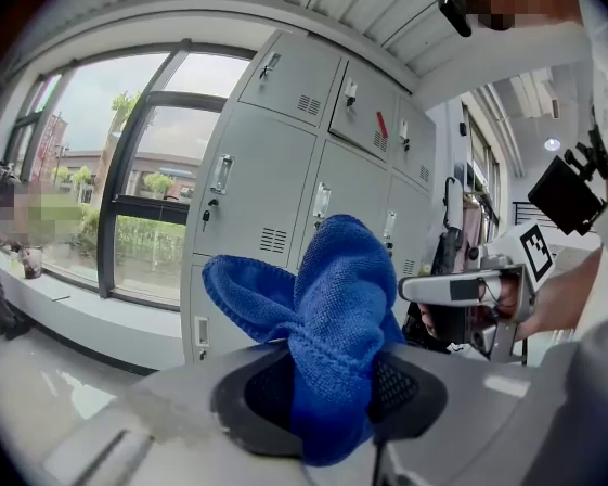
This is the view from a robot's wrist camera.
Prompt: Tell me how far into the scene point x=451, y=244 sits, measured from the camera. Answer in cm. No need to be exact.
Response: about 98 cm

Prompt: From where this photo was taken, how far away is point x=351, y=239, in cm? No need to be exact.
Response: about 10 cm

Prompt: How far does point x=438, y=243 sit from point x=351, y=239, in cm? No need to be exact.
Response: about 138 cm

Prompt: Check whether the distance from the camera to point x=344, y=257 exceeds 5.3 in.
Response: no

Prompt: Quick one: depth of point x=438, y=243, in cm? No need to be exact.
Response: about 104 cm

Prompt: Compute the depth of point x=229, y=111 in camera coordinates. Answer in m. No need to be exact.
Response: about 0.39 m

